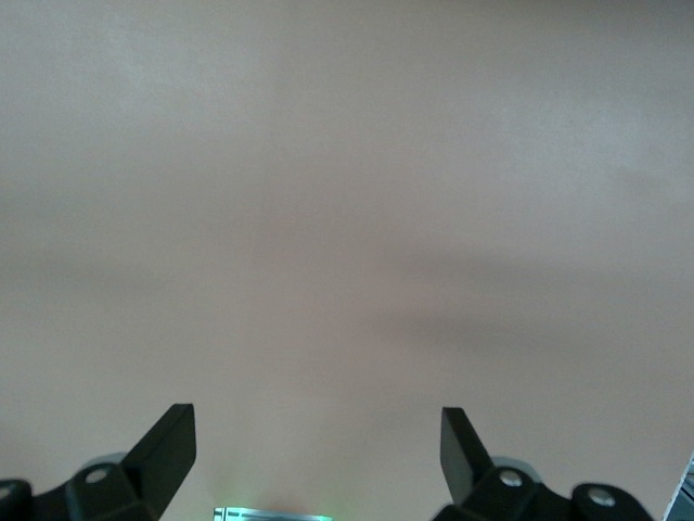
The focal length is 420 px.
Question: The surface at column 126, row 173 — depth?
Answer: 0.53m

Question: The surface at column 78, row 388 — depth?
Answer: 0.61m

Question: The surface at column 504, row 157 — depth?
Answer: 0.55m

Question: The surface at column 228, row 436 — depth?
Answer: 0.64m

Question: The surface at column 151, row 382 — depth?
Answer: 0.61m

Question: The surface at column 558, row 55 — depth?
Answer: 0.52m

